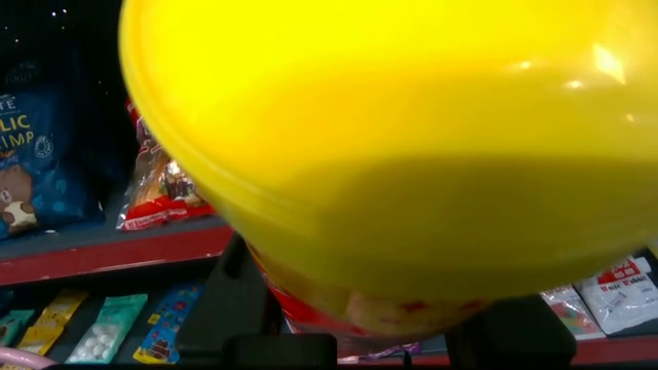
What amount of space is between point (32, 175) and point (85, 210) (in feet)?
0.316

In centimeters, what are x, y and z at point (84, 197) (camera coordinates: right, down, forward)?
(-43.5, 1.1, 57.4)

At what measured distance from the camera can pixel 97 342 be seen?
0.831 meters

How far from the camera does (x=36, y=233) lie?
1.861 ft

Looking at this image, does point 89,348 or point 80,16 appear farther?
point 89,348

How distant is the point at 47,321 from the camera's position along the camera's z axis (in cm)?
93.6

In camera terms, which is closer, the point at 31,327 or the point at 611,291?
the point at 611,291

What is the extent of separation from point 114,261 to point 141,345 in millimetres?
463

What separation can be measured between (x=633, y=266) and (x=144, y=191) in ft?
2.998

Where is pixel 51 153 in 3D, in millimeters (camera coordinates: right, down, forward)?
(-477, -65, 554)

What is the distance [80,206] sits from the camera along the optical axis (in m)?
0.561

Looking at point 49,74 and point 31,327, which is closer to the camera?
point 49,74

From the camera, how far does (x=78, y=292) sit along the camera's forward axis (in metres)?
0.995

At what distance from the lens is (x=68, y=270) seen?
0.508 metres

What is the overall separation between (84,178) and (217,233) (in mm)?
331

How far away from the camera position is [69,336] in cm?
90.6

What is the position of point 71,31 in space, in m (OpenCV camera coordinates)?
(-0.502, -0.308, 0.627)

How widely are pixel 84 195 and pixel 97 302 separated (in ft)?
1.864

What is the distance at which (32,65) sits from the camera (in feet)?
1.884

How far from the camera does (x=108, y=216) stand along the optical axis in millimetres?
597

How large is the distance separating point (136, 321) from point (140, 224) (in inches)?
20.99
